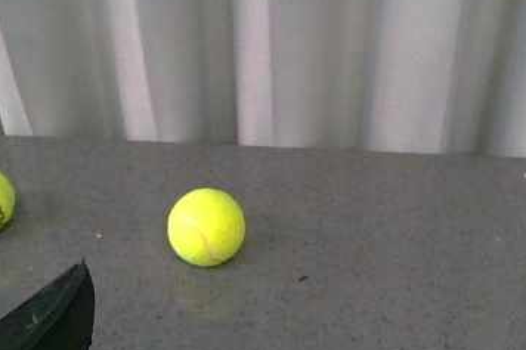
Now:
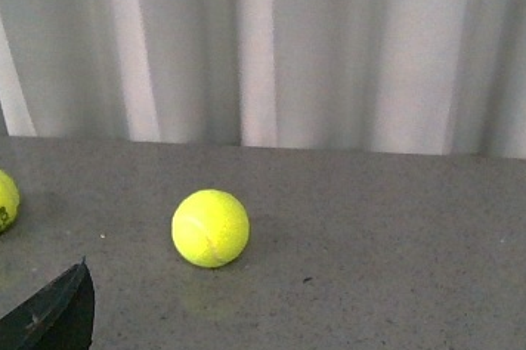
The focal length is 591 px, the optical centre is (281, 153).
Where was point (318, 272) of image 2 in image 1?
[314, 271]
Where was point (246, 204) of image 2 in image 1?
[241, 203]
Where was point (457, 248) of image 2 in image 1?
[453, 247]
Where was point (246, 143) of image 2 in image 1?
[242, 142]
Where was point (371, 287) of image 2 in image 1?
[367, 285]
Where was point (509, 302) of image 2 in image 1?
[504, 300]
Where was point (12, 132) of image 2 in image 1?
[8, 131]
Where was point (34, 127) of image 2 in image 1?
[30, 127]
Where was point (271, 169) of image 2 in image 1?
[267, 168]
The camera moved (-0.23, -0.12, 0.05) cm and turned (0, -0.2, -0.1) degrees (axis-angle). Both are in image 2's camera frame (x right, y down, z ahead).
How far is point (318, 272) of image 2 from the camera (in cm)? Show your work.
Match in image 1: (314, 271)
Lens distortion: small
Without the rotation = (314, 271) rotated by (0, 0.2, 0.1) degrees = (316, 271)
Disparity in x = 316 − 318 = -2 px, too small to triangulate
Depth ≈ 52.3 cm
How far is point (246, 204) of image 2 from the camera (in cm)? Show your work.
Match in image 1: (241, 203)
Lens distortion: small
Without the rotation = (241, 203) rotated by (0, 0.2, 0.1) degrees = (243, 203)
Disparity in x = 243 − 246 = -3 px, too small to triangulate
Depth ≈ 61.6 cm
